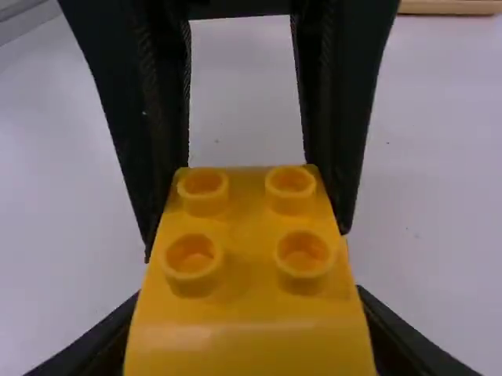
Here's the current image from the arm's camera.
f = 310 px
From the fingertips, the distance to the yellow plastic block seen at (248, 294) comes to 0.045 m.
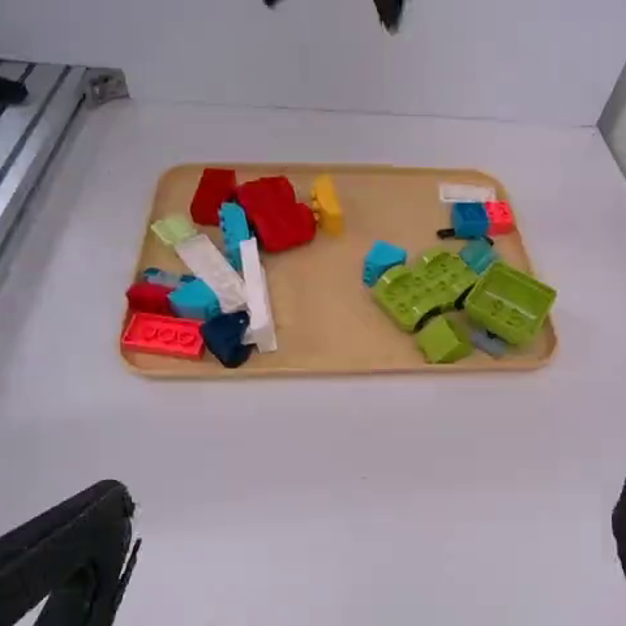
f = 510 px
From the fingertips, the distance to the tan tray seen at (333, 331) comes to 0.362 m.
